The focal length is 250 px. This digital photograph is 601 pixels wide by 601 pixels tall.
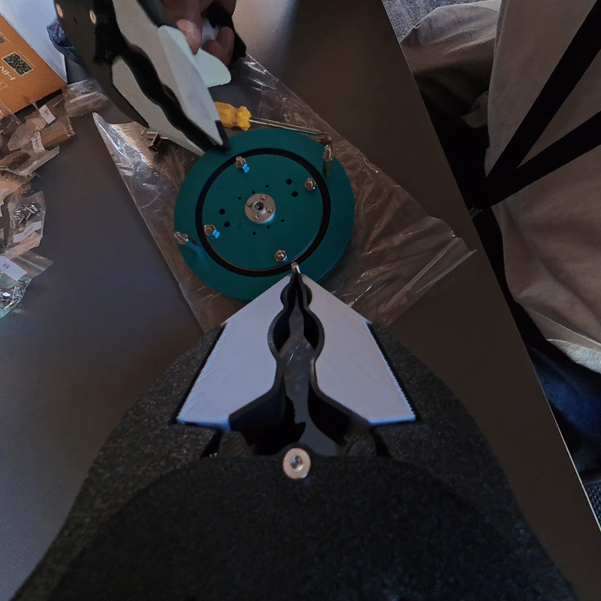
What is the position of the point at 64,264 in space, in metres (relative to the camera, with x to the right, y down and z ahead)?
(-0.201, -0.031, 0.215)

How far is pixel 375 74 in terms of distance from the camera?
0.227 meters

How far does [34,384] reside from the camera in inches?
7.27

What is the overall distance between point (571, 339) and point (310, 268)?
10.63 inches

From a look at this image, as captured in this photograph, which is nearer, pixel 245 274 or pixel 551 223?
pixel 245 274

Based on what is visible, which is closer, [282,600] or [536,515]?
[282,600]

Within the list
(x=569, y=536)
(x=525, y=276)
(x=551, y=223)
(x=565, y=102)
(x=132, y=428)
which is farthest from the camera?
(x=525, y=276)

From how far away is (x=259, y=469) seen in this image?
0.051 meters

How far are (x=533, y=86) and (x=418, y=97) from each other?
0.247 ft

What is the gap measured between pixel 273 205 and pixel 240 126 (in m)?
0.117

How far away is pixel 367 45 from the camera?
0.240 m

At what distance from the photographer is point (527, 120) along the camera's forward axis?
0.168 m

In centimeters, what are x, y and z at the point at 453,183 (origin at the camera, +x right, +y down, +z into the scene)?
(11.1, -8.5, 18.3)

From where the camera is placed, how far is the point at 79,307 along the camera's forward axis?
7.86 inches

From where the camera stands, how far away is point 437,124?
0.382m

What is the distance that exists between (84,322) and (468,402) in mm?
268

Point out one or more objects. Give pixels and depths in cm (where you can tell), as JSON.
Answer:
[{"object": "clear plastic sheet", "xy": [390, 247]}, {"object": "yellow-handled screwdriver", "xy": [234, 117], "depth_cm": 22.3}, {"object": "thin metal standoff", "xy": [295, 267]}, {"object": "teal-blue round disc", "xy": [263, 221], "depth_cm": 16.4}, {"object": "orange box", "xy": [23, 74], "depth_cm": 27.0}]

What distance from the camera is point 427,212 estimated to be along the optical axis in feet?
0.589
